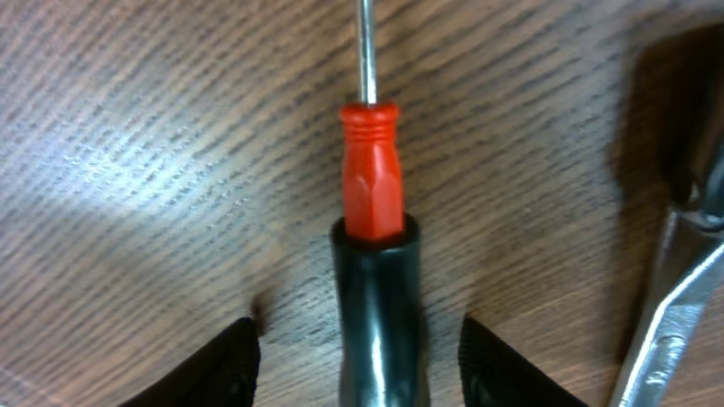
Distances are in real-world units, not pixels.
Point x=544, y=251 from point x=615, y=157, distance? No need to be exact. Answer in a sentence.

Point x=615, y=157 lies at a distance from point x=544, y=251 of about 1 inch.

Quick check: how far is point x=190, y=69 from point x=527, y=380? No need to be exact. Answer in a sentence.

The vector from point x=190, y=69 to point x=527, y=380 has a length of 3 inches.

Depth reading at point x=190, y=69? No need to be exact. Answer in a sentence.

Seen from the camera, point x=190, y=69 lies at a depth of 3 inches.

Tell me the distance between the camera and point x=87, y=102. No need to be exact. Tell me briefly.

The camera is separated from point x=87, y=102 by 3 inches.

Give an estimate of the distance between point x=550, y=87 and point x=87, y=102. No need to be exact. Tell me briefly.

Going straight from point x=550, y=87 to point x=87, y=102 covers 4 inches.

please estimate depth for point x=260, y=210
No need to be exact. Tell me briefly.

From the lens, point x=260, y=210 is about 3 inches away.

